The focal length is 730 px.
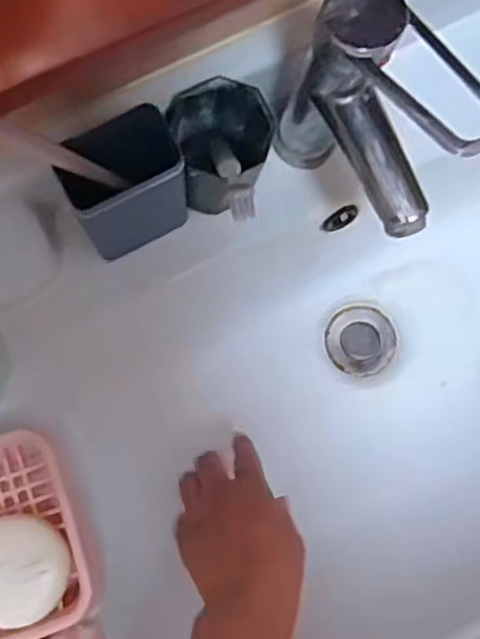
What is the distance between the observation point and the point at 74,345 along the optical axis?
57.4 centimetres

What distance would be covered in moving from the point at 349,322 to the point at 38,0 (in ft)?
1.440

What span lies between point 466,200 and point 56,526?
1.322ft

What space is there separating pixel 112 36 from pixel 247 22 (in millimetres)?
219

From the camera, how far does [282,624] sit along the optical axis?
16.82 inches

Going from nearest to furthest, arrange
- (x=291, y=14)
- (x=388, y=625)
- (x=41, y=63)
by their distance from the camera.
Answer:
(x=41, y=63) < (x=291, y=14) < (x=388, y=625)

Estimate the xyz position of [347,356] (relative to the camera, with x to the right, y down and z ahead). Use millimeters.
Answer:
(92, 32, 637)

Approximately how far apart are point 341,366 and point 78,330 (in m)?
0.226

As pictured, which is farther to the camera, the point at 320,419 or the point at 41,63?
the point at 320,419

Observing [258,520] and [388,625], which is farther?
[388,625]

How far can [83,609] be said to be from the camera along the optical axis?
1.443 feet

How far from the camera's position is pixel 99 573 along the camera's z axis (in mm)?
465

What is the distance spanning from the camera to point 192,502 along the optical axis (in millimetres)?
496

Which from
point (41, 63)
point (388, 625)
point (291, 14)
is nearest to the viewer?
point (41, 63)

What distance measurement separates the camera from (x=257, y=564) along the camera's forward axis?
0.445 metres

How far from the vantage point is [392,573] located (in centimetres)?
59.7

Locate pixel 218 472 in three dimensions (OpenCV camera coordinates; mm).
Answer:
(-15, 107, 512)

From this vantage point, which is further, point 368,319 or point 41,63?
point 368,319

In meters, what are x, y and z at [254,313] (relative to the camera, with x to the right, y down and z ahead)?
(0.013, -0.005, 0.636)

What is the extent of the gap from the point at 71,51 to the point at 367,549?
47.8 cm

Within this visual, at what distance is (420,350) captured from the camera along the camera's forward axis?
2.064 ft

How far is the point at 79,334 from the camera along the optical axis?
22.73 inches

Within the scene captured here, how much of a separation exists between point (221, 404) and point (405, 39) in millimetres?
349
